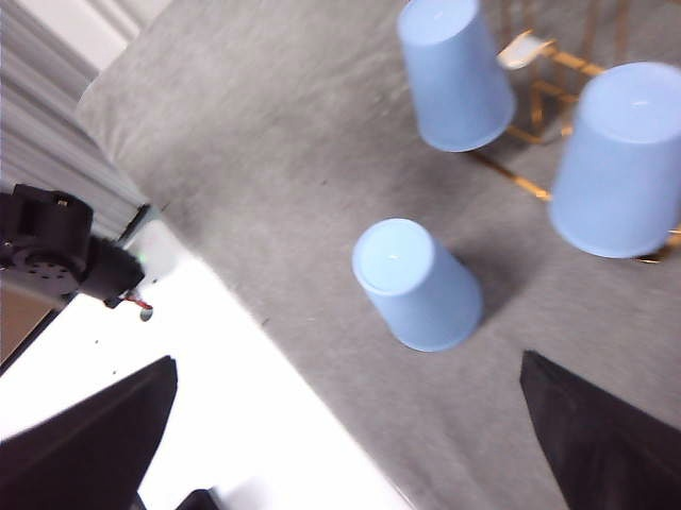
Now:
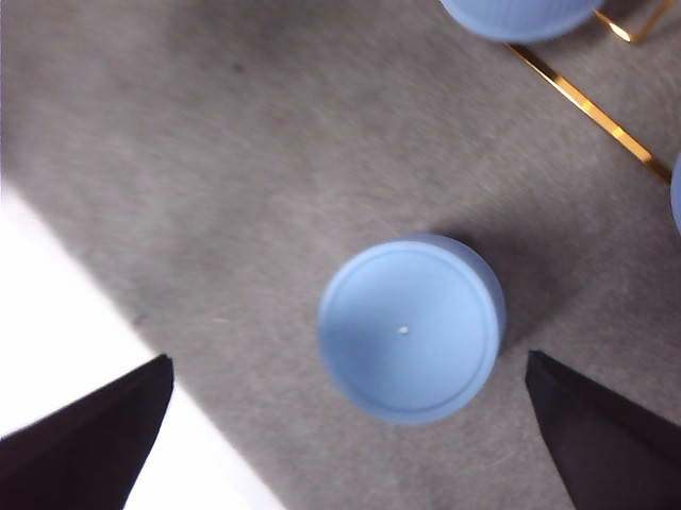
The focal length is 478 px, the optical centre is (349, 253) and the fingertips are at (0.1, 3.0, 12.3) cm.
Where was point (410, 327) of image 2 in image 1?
[397, 255]
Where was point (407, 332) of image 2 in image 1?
[396, 258]
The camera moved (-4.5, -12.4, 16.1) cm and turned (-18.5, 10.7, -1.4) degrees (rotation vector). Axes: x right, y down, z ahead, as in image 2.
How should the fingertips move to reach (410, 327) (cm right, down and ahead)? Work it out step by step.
Match in image 1: (397, 255)
Lens distortion: small
Without the rotation = (397, 255) rotated by (18.5, -10.7, 1.4) degrees = (309, 95)
Shift in y = 95 − 327 = -232 px
Pixels from centre = 95 − 253 = -158 px
Depth = (focal length × move down − pixels from centre × move ahead) ÷ shift = (478 × (-12.4) − (-158) × 16.1) ÷ (-232) = (-5927.2 − (-2543.8)) ÷ (-232) = -3383.4 ÷ (-232) = 14.6 cm
Right of the camera = (x − centre x) × depth ÷ focal length = (410 − 349) × 14.6 ÷ 478 = 1.9 cm
Down from the camera = (y − centre y) × depth ÷ focal length = (327 − 253) × 14.6 ÷ 478 = 2.3 cm
Offset = (right, down, depth) − fingertips = (1.9, 2.3, 14.6) − (0.1, 3.0, 12.3) = (1.8, -0.7, 2.3) cm
Between the fingers? no
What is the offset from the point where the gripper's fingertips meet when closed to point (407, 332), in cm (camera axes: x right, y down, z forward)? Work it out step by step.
Match in image 1: (396, 258)
Lens distortion: small
Without the rotation = (396, 258) rotated by (18.5, -10.7, 1.4) degrees = (308, 98)
Shift in y = 98 − 332 = -234 px
Pixels from centre = 98 − 253 = -155 px
Depth = (focal length × move down − pixels from centre × move ahead) ÷ shift = (478 × (-12.4) − (-155) × 16.1) ÷ (-234) = (-5927.2 − (-2495.5)) ÷ (-234) = -3431.7 ÷ (-234) = 14.7 cm
Right of the camera = (x − centre x) × depth ÷ focal length = (407 − 349) × 14.7 ÷ 478 = 1.8 cm
Down from the camera = (y − centre y) × depth ÷ focal length = (332 − 253) × 14.7 ÷ 478 = 2.4 cm
Offset = (right, down, depth) − fingertips = (1.8, 2.4, 14.7) − (0.1, 3.0, 12.3) = (1.7, -0.6, 2.4) cm
Between the fingers? no
